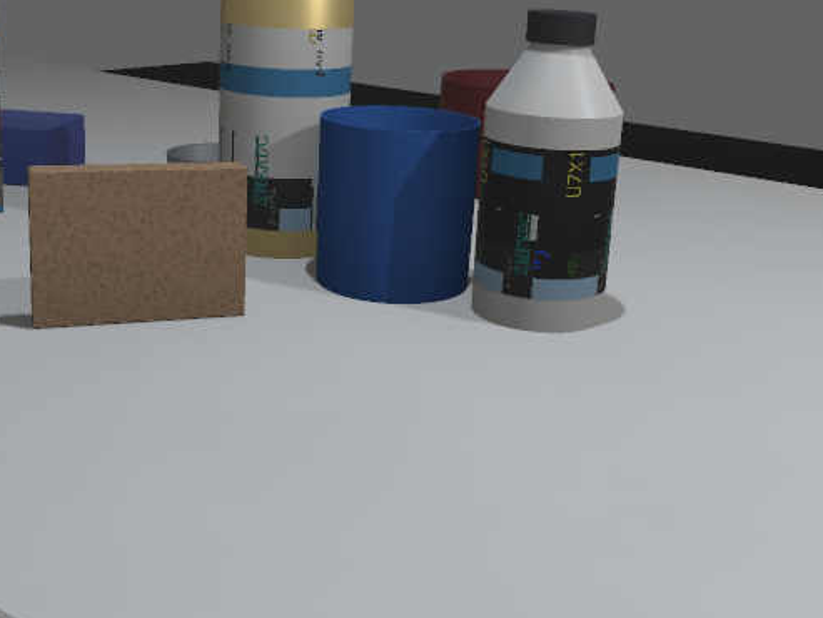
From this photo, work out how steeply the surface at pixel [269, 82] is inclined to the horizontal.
90°

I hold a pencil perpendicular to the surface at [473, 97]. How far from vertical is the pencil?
89°

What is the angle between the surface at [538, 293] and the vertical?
1°

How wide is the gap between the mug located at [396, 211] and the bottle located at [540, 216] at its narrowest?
0.8 centimetres

